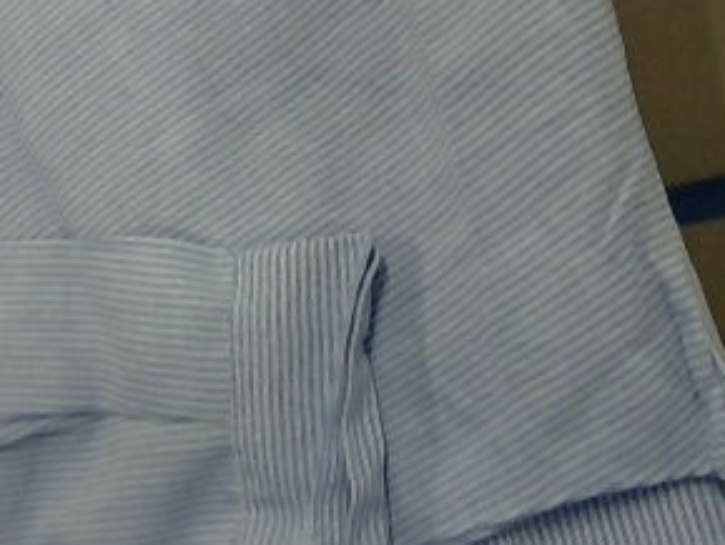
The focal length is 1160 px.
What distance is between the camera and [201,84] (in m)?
0.312

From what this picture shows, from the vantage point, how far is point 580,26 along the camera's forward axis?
26.2cm

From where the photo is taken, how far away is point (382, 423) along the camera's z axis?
30.3 cm

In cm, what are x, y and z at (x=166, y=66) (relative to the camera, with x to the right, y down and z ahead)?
(-5.3, -5.6, 31.6)

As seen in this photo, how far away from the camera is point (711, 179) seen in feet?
0.871

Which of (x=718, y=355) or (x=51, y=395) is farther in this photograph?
(x=51, y=395)

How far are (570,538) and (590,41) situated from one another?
0.121 m

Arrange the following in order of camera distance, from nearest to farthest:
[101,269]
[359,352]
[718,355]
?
[718,355] < [359,352] < [101,269]

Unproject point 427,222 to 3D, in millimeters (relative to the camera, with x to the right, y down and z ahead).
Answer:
(16, -13, 288)

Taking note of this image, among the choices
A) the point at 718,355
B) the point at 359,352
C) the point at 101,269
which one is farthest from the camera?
the point at 101,269

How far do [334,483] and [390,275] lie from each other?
5.8 cm

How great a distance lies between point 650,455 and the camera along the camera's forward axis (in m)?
0.274

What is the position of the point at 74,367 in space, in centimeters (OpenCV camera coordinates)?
(-8.1, 2.6, 33.7)

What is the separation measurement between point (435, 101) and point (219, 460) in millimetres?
116

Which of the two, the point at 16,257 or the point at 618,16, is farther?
the point at 16,257

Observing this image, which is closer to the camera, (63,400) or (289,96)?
(289,96)

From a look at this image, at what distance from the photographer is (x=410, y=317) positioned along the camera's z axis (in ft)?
0.975

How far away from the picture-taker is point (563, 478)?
28.4 cm

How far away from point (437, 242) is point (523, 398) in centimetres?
4.4

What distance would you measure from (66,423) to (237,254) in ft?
0.259

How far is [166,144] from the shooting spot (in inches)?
12.39

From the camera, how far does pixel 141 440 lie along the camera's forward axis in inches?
13.09

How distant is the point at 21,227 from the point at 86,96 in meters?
0.043
